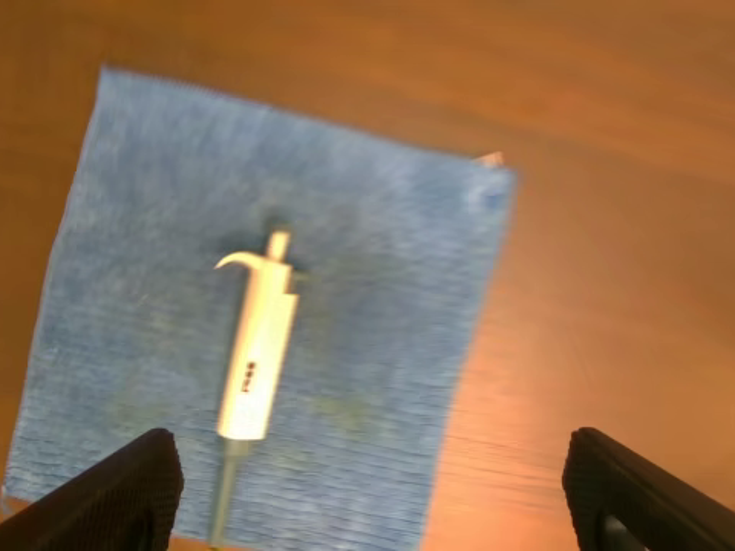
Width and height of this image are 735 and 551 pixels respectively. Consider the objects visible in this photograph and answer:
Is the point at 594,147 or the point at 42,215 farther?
the point at 594,147

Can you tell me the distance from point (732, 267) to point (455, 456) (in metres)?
0.25

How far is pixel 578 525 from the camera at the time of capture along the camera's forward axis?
0.09 m

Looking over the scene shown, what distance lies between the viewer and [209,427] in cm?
34.6

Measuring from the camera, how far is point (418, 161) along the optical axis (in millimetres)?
348

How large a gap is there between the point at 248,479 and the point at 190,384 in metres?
0.08

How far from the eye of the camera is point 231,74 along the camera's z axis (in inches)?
13.40

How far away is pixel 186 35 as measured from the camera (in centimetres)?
33.7

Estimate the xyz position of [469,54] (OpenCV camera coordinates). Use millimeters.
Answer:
(72, -157, 353)

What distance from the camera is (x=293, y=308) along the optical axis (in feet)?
1.10

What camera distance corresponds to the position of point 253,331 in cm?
32.4

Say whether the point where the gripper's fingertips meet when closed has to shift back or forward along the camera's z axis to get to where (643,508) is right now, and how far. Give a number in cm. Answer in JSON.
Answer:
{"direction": "back", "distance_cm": 2.7}

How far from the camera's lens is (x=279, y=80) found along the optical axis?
0.34 m

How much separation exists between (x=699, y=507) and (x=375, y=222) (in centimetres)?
29.5

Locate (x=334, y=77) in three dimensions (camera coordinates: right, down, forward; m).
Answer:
(-0.023, -0.139, 0.346)

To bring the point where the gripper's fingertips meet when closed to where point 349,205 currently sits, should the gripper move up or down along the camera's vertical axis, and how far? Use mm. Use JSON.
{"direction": "up", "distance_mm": 85}

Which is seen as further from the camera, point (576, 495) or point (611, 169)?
point (611, 169)

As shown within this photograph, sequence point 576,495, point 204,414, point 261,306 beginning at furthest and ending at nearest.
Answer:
point 204,414 → point 261,306 → point 576,495

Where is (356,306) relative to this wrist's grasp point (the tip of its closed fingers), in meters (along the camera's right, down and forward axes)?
(-0.007, -0.014, 0.254)

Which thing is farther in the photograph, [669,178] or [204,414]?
[669,178]

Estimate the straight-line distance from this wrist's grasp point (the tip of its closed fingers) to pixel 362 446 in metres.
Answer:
0.27

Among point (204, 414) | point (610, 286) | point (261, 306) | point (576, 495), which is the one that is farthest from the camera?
point (610, 286)

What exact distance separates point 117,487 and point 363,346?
278 millimetres

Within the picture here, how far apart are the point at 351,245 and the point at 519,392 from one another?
164 millimetres

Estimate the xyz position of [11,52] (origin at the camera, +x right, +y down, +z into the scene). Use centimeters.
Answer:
(-24.0, -15.1, 32.8)

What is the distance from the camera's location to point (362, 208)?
34.8 cm

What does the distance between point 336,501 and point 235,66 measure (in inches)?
12.40
